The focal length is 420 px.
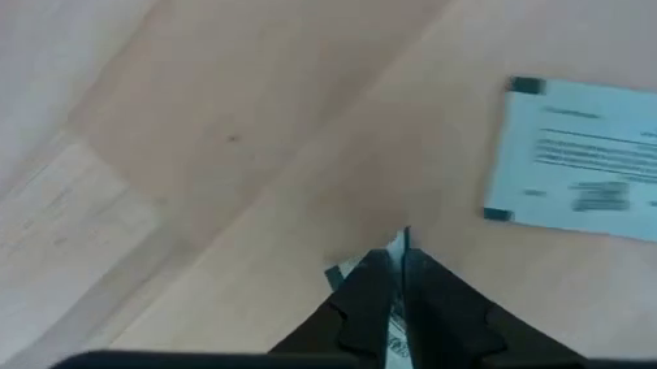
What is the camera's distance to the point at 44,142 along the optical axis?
0.354ft

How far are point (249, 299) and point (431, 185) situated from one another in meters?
0.056

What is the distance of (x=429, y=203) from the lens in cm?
10.5

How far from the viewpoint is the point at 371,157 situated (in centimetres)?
10.3

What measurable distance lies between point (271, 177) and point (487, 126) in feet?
0.177

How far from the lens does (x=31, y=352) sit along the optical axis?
0.392 feet

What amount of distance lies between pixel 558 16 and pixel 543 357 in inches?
3.05

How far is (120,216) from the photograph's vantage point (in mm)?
110

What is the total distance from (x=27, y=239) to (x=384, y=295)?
9.7cm

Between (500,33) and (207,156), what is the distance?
0.248 ft

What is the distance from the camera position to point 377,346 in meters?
0.061

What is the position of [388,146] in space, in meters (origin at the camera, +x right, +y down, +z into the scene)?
(0.015, -0.009, 0.103)

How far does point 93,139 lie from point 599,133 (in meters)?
0.124

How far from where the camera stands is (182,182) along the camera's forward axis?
10.8 cm

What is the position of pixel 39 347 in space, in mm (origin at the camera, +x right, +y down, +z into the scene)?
(-81, 46, 119)

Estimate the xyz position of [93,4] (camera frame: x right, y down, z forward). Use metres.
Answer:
(-0.055, -0.042, 0.101)

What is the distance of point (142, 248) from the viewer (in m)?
0.112

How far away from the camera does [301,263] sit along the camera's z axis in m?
0.110
